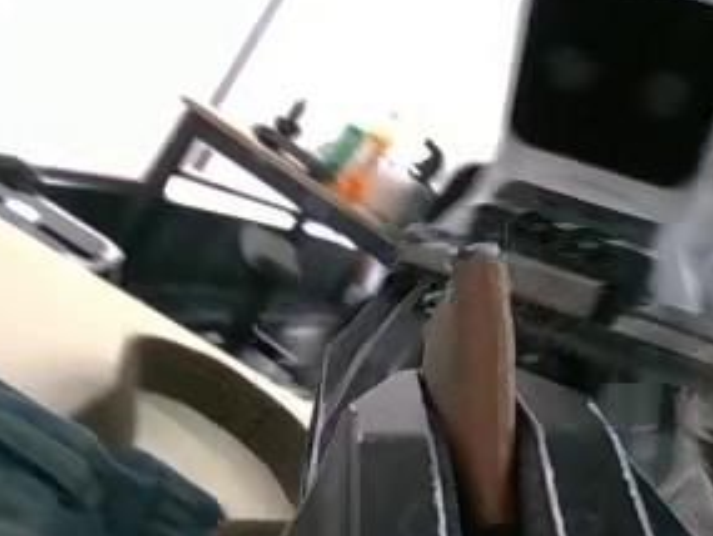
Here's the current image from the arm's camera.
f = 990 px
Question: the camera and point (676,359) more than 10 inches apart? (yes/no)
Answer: no

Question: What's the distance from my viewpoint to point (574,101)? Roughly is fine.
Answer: 8 inches

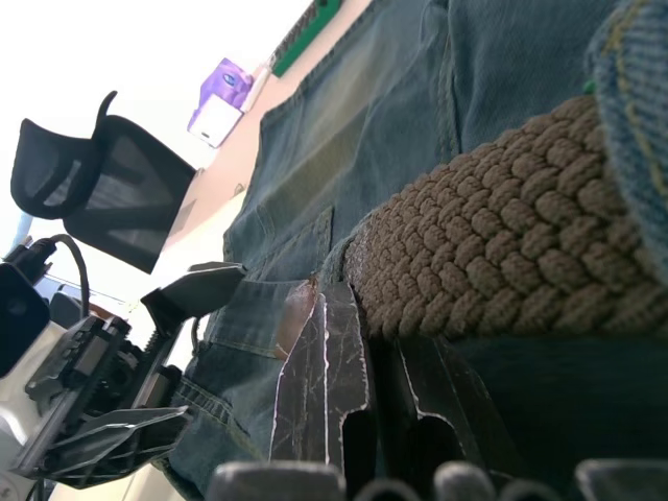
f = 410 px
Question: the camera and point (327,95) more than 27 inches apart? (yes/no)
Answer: no

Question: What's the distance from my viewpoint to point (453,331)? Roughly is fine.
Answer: 2 inches

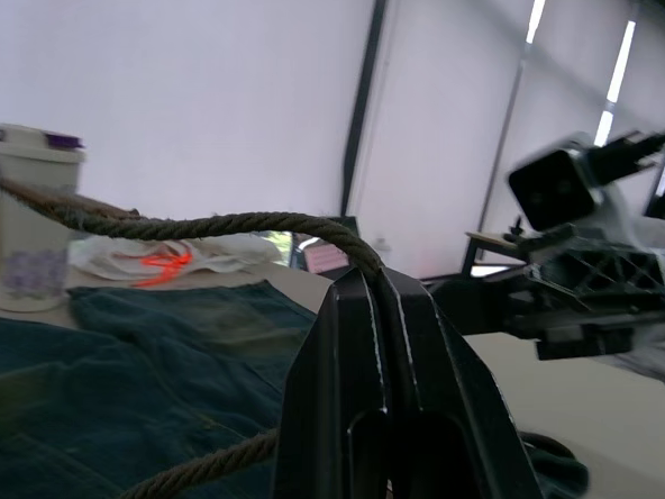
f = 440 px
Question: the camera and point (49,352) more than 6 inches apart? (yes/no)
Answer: yes

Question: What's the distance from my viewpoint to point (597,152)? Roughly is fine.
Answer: 9 inches

